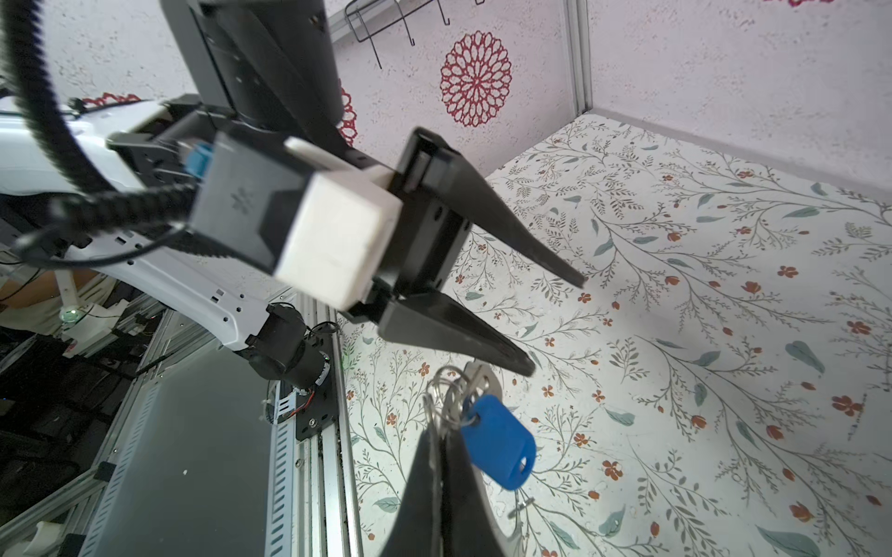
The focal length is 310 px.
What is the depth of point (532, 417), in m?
0.364
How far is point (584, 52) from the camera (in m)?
0.697
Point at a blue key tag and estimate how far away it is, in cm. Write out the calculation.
Position in the image: (500, 443)
Opposite edges: (468, 412), (528, 476)
Apparent span = √((528 − 468)² + (476 − 412)²) = 88 px
Physical span ≈ 3.3 cm
Distance = focal length × physical span / apparent span = 310 × 3.3 / 88 = 11.6 cm
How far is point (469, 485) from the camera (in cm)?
7.1
